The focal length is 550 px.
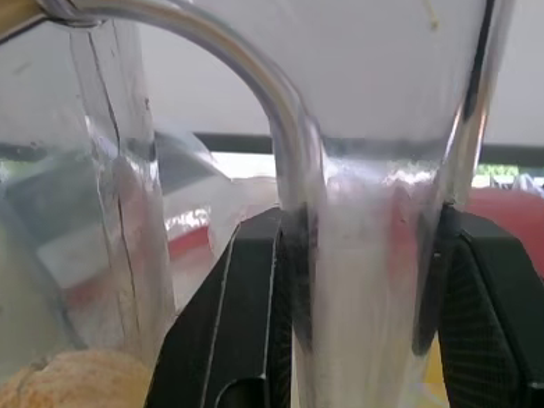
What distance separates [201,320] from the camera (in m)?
0.067

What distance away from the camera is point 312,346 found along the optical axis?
0.299ft

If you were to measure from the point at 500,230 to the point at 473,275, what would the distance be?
0.035ft

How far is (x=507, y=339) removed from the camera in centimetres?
6.4

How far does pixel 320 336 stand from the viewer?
89 mm

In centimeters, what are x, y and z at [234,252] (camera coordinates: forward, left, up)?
(7.6, 0.5, -0.7)

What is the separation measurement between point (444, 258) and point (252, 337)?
32 mm

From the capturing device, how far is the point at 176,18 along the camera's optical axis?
0.222 feet

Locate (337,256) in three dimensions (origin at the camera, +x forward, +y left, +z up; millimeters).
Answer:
(76, -9, -7)

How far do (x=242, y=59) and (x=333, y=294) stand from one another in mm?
36

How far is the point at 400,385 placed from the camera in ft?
0.324

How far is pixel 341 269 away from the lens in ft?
0.253

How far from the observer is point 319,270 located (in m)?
0.080

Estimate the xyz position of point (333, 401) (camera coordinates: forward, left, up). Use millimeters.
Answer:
(98, -11, -34)

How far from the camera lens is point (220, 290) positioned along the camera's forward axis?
71 millimetres
